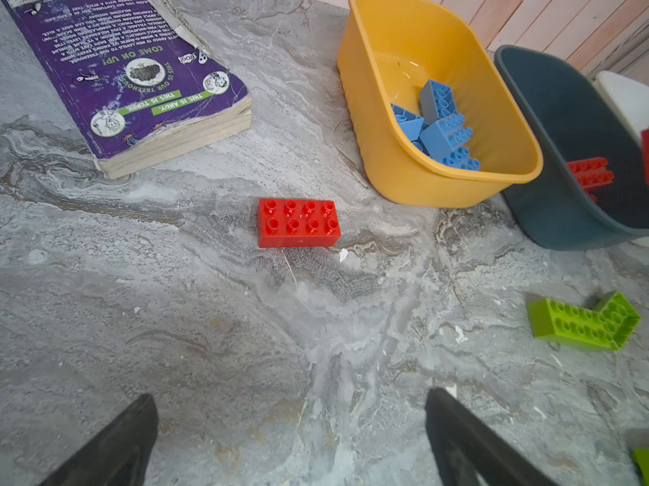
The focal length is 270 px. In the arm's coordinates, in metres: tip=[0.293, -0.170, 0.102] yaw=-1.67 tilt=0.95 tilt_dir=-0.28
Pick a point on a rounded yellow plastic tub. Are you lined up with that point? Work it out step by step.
Rounded yellow plastic tub: at (409, 43)
Where the gripper would land if lowered vertically: (254, 403)
Offset right in the picture: about 0.177 m
Offset up in the picture: about 0.386 m
Picture right, in the arm's axes = (cos(yaw), sin(yaw)) = (cos(-1.67), sin(-1.67)) = (-0.099, -0.995)
Picture up, in the arm's axes = (-sin(yaw), cos(yaw)) = (0.995, -0.099)
Move = offset right * picture right + offset up * picture up = 0.177 * (-0.099, -0.995) + 0.386 * (0.995, -0.099) = (0.367, -0.214) m
Target = tip + move = (0.293, -0.170) + (0.367, -0.214) = (0.660, -0.384) m
Distance to move = sqrt(0.367^2 + (-0.214)^2) = 0.425 m
Lined up (within 0.02 m)? 0.425 >= 0.02, so no
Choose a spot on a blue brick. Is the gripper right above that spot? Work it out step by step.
Blue brick: at (443, 137)
Where the gripper would land if lowered vertically: (254, 403)
Offset right in the picture: about 0.161 m
Offset up in the picture: about 0.206 m
Picture right, in the arm's axes = (cos(yaw), sin(yaw)) = (cos(-1.67), sin(-1.67)) = (-0.099, -0.995)
Picture up, in the arm's axes = (-sin(yaw), cos(yaw)) = (0.995, -0.099)
Move = offset right * picture right + offset up * picture up = 0.161 * (-0.099, -0.995) + 0.206 * (0.995, -0.099) = (0.189, -0.181) m
Target = tip + move = (0.293, -0.170) + (0.189, -0.181) = (0.482, -0.351) m
Distance to move = sqrt(0.189^2 + (-0.181)^2) = 0.262 m
Lined up (within 0.02 m)? 0.262 >= 0.02, so no
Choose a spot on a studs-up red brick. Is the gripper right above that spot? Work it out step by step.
Studs-up red brick: at (295, 221)
Where the gripper would land if lowered vertically: (254, 403)
Offset right in the picture: about 0.023 m
Offset up in the picture: about 0.116 m
Picture right, in the arm's axes = (cos(yaw), sin(yaw)) = (cos(-1.67), sin(-1.67)) = (-0.099, -0.995)
Picture up, in the arm's axes = (-sin(yaw), cos(yaw)) = (0.995, -0.099)
Move = offset right * picture right + offset up * picture up = 0.023 * (-0.099, -0.995) + 0.116 * (0.995, -0.099) = (0.113, -0.034) m
Target = tip + move = (0.293, -0.170) + (0.113, -0.034) = (0.406, -0.204) m
Distance to move = sqrt(0.113^2 + (-0.034)^2) = 0.118 m
Lined up (within 0.02 m)? 0.118 >= 0.02, so no
